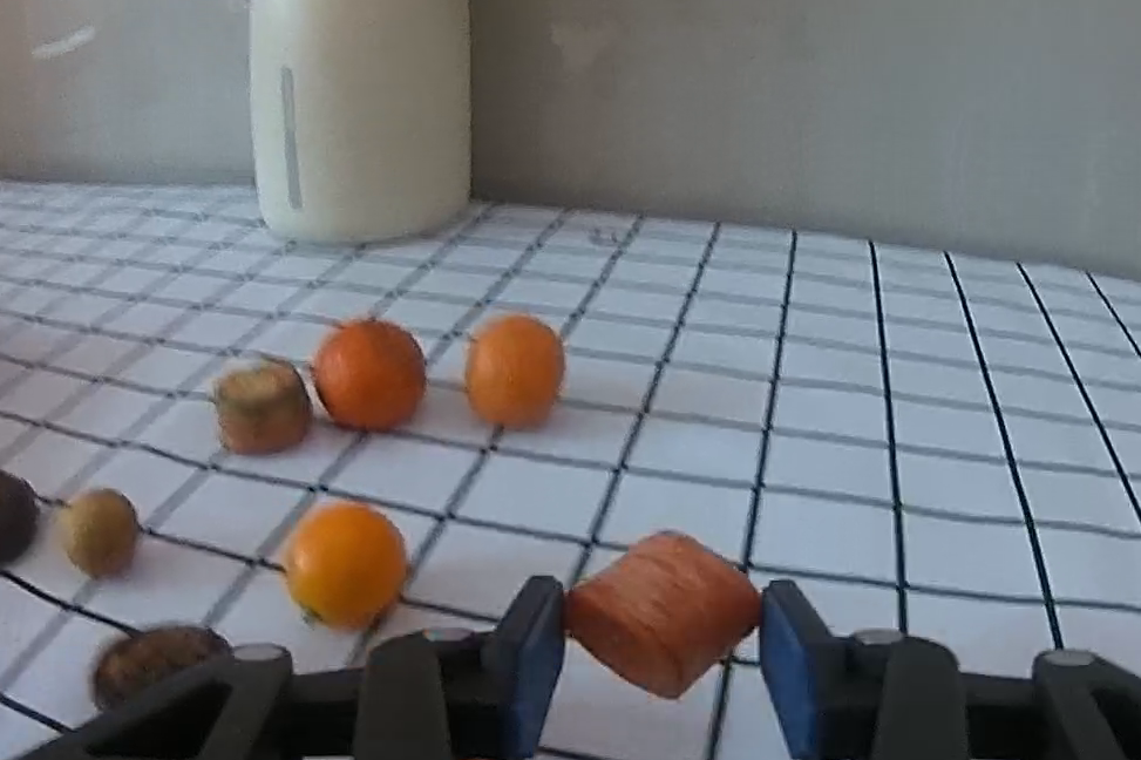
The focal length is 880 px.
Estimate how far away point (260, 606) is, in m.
0.225
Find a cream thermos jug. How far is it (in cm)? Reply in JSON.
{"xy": [362, 0], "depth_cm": 41.0}
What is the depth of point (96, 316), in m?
0.383
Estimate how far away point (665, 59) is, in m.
0.511
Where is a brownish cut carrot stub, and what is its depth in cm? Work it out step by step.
Position in the image: (669, 609)
Opposite edges: (607, 665), (716, 556)
Apparent span = sqrt((716 - 607)^2 + (665 - 556)^2) = 154 px
Real span ≈ 2.4 cm
Depth = focal length * real span / apparent span = 880 * 2.4 / 154 = 13.7 cm
